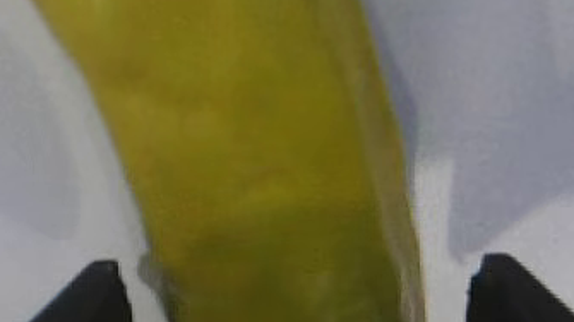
(1) How far do you have to raise or lower the gripper, in its own frame, to point straight at the banana at pixel 216,105? (Unit: centimetres) Answer in a sentence.
Solution: The banana at pixel 216,105 is 3.6 cm up.
(2) In the left-right direction, how far is the banana at pixel 216,105 from the fingers? (Unit: centimetres) Tell me briefly.
Solution: Estimate: 0.9 cm left.
